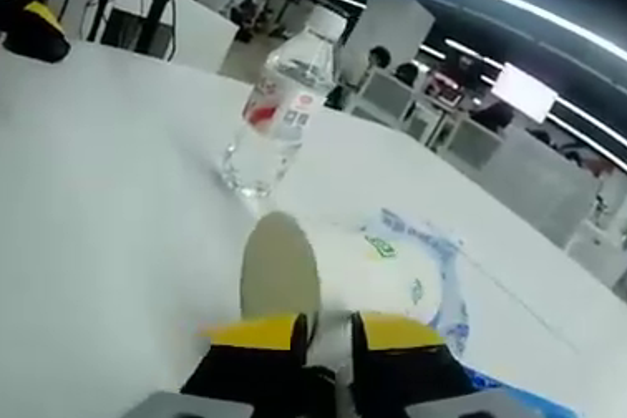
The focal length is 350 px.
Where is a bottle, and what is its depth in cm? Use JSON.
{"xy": [296, 83], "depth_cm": 27.6}
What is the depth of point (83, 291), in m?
0.14
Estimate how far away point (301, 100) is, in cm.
28.0
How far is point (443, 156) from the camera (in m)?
2.65
